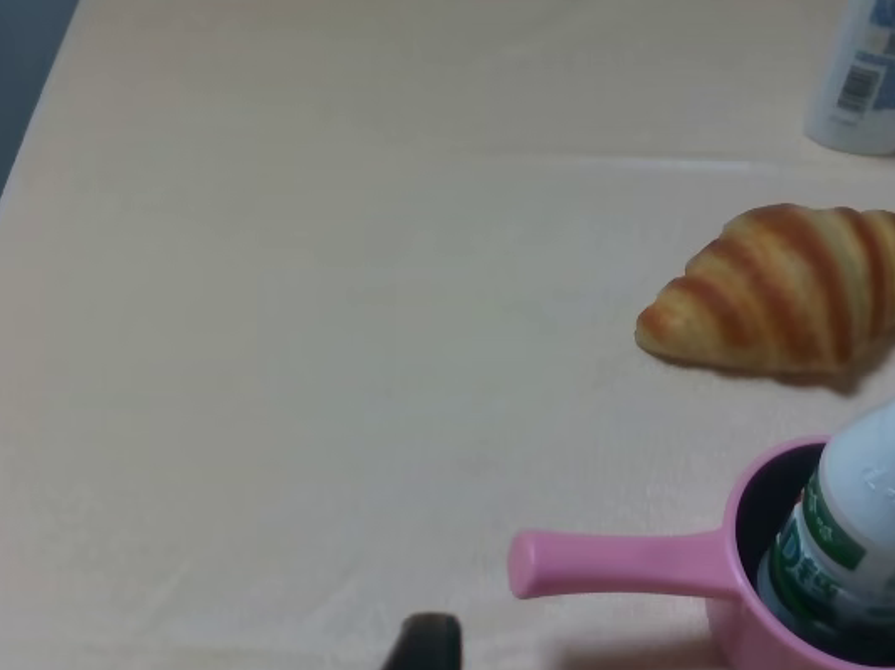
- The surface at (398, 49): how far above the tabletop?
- approximately 0 millimeters
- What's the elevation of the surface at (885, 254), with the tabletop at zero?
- approximately 39 millimeters
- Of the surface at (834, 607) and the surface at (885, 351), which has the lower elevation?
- the surface at (885, 351)
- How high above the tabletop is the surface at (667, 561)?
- approximately 55 millimeters
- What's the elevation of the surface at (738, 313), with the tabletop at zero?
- approximately 32 millimeters
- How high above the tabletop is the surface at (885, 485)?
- approximately 102 millimeters
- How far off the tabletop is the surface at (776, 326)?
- approximately 31 millimeters
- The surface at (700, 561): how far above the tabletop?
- approximately 52 millimeters
